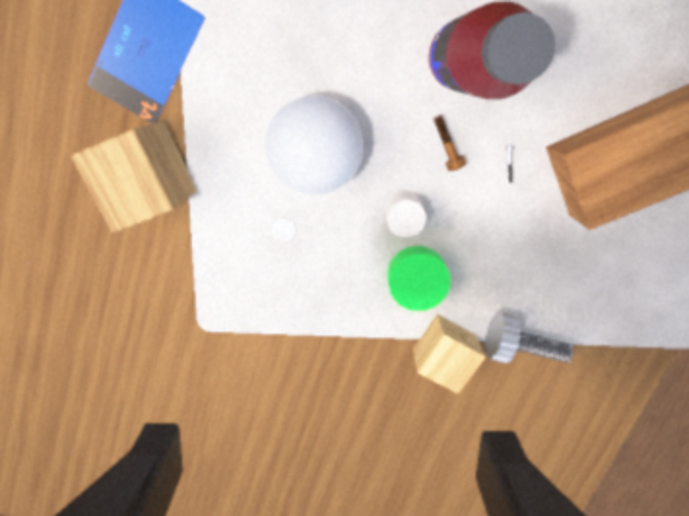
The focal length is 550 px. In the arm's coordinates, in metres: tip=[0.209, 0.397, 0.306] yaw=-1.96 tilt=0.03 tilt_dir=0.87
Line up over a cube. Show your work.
Cube: at (447, 354)
Where the gripper would land: (349, 203)
Offset right in the picture ≈ 0.080 m
Offset up in the picture ≈ -0.105 m
Picture right, in the arm's axes = (cos(yaw), sin(yaw)) = (cos(-1.96), sin(-1.96)) = (-0.379, -0.925)
Picture up, in the arm's axes = (-sin(yaw), cos(yaw)) = (0.925, -0.379)
Move = offset right · picture right + offset up · picture up = 0.080 · (-0.379, -0.925) + (-0.105) · (0.925, -0.379) = (-0.127, -0.034) m
New position = tip + move = (0.209, 0.397) + (-0.127, -0.034) = (0.082, 0.363) m
Length of the move = √((-0.127)² + (-0.034)²) = 0.131 m
Already lined up (within 0.02 m)? 0.131 ≥ 0.02, so no
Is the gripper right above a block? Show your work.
Block: at (134, 175)
Where the gripper would land: (349, 203)
Offset right in the picture ≈ -0.140 m
Offset up in the picture ≈ 0.027 m
Picture right, in the arm's axes = (cos(yaw), sin(yaw)) = (cos(-1.96), sin(-1.96)) = (-0.379, -0.925)
Picture up, in the arm's axes = (-sin(yaw), cos(yaw)) = (0.925, -0.379)
Move = offset right · picture right + offset up · picture up = -0.140 · (-0.379, -0.925) + 0.027 · (0.925, -0.379) = (0.078, 0.119) m
New position = tip + move = (0.209, 0.397) + (0.078, 0.119) = (0.287, 0.516) m
Length of the move = √(0.078² + 0.119²) = 0.142 m
Lined up (within 0.02 m)? 0.142 ≥ 0.02, so no
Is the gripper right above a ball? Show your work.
Ball: at (313, 144)
Where the gripper would land: (349, 203)
Offset right in the picture ≈ -0.023 m
Offset up in the picture ≈ 0.052 m
Picture right, in the arm's axes = (cos(yaw), sin(yaw)) = (cos(-1.96), sin(-1.96)) = (-0.379, -0.925)
Picture up, in the arm's axes = (-sin(yaw), cos(yaw)) = (0.925, -0.379)
Move = offset right · picture right + offset up · picture up = -0.023 · (-0.379, -0.925) + 0.052 · (0.925, -0.379) = (0.057, 0.002) m
New position = tip + move = (0.209, 0.397) + (0.057, 0.002) = (0.266, 0.399) m
Length of the move = √(0.057² + 0.002²) = 0.057 m
Lined up (within 0.02 m)? 0.057 ≥ 0.02, so no
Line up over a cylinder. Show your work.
Cylinder: at (404, 214)
Where the gripper would land: (349, 203)
Offset right in the picture ≈ 0.040 m
Offset up in the picture ≈ 0.001 m
Picture right, in the arm's axes = (cos(yaw), sin(yaw)) = (cos(-1.96), sin(-1.96)) = (-0.379, -0.925)
Picture up, in the arm's axes = (-sin(yaw), cos(yaw)) = (0.925, -0.379)
Move = offset right · picture right + offset up · picture up = 0.040 · (-0.379, -0.925) + 0.001 · (0.925, -0.379) = (-0.014, -0.037) m
New position = tip + move = (0.209, 0.397) + (-0.014, -0.037) = (0.195, 0.360) m
Length of the move = √((-0.014)² + (-0.037)²) = 0.040 m
Already lined up (within 0.02 m)? 0.040 ≥ 0.02, so no
